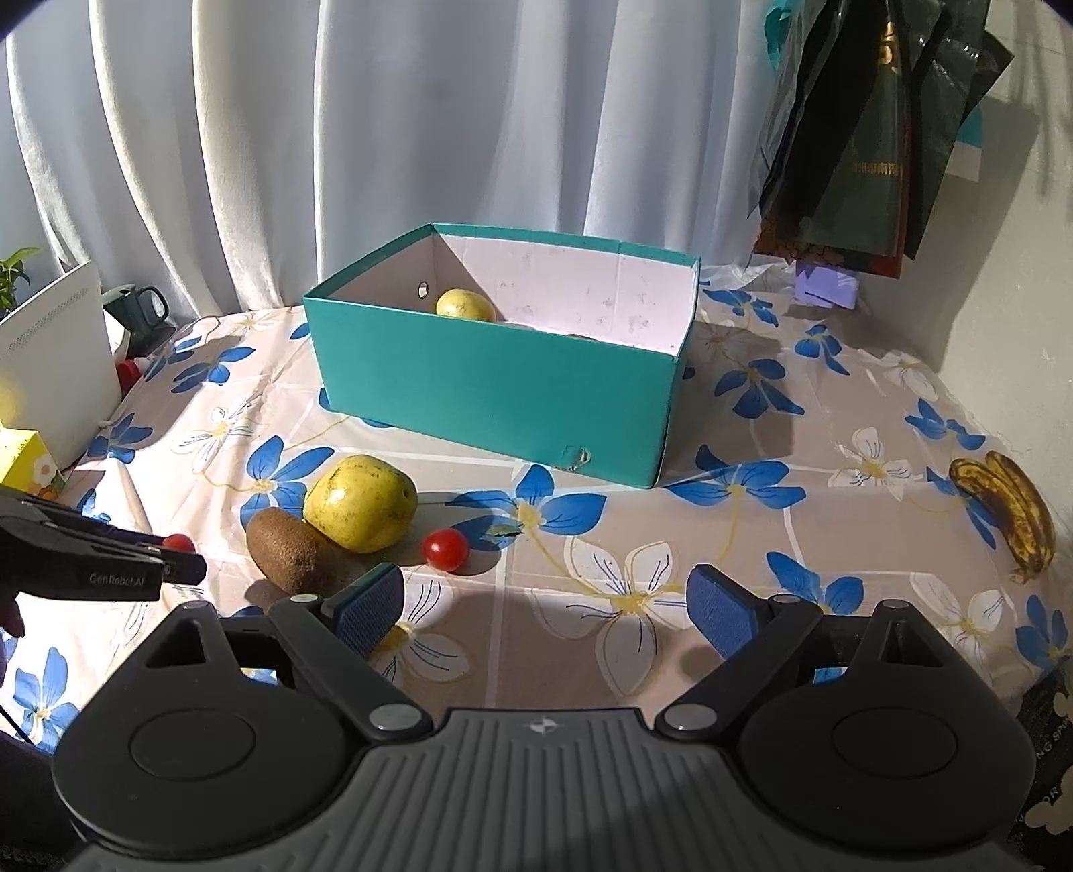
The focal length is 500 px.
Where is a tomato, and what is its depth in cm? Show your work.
Position in the image: (444, 549)
Edge pixels: (435, 531), (457, 569)
Apparent size = √((457 − 435)² + (569 − 531)²) = 44 px
Real size ≈ 2.6 cm
Distance from the camera = focal length × real size / apparent size = 500 × 2.6 / 44 = 29.5 cm
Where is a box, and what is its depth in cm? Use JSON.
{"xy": [497, 390], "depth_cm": 33.7}
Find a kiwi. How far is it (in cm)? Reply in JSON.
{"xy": [292, 551], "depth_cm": 25.2}
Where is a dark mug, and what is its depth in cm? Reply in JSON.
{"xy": [145, 316], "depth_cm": 52.8}
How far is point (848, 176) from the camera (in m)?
0.34
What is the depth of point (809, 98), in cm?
30.5
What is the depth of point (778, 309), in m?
0.60
